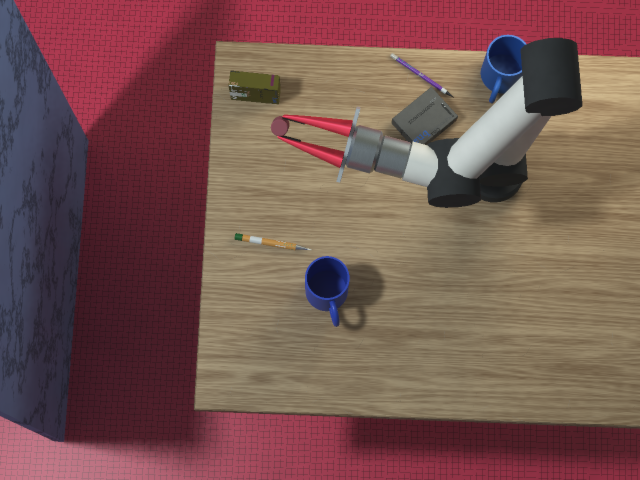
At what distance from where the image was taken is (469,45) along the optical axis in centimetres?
308.9

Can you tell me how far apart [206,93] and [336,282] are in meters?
0.914

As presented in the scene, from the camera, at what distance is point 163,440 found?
288.2 centimetres

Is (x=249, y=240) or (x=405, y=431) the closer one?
(x=249, y=240)

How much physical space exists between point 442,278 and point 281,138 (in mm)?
426

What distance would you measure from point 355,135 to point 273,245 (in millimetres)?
359

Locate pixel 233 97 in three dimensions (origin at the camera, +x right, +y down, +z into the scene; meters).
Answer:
(-0.149, -0.245, 2.351)

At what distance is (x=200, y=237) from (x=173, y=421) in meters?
0.403

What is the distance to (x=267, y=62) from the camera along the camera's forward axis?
238.1cm

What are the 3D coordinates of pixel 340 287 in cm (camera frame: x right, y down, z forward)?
(3.4, 7.9, 228.5)

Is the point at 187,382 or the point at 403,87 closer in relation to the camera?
the point at 403,87

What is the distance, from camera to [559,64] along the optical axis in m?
1.838

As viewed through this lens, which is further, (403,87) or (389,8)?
(389,8)

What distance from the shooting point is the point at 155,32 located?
3092 mm

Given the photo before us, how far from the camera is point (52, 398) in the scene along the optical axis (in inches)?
107.76

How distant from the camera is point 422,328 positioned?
2.274 m

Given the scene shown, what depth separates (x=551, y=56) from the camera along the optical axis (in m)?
1.841
